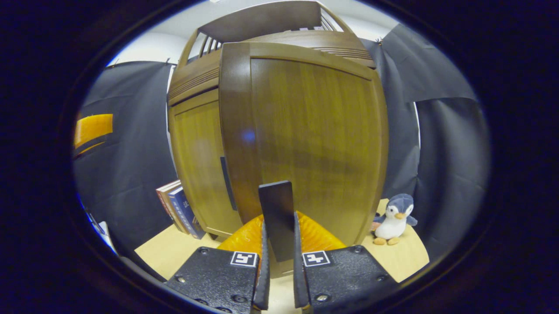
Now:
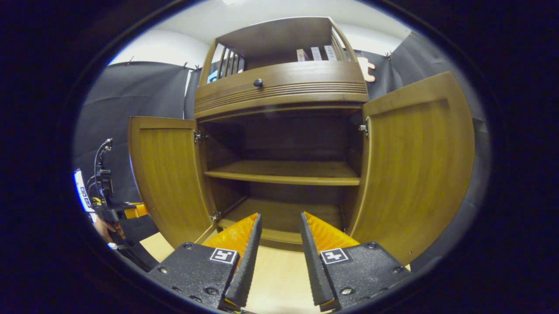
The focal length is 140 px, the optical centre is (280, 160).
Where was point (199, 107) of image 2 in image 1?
[176, 91]
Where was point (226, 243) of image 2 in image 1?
on the gripper
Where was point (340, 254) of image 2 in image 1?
on the gripper
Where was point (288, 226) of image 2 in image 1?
hidden
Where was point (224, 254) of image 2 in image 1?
on the gripper
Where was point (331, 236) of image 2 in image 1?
on the gripper
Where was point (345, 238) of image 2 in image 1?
on the gripper
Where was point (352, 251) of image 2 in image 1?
on the gripper
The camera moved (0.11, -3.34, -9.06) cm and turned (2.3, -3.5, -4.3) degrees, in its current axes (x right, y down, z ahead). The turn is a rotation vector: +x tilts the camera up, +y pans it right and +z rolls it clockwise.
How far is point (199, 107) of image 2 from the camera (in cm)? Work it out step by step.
Match in image 1: (176, 91)
Lens distortion: too large to triangulate
Estimated depth ≈ 40.0 cm
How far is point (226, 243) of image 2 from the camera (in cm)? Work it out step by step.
Match in image 1: it moves with the camera, so can't triangulate
Estimated depth ≈ 8.3 cm
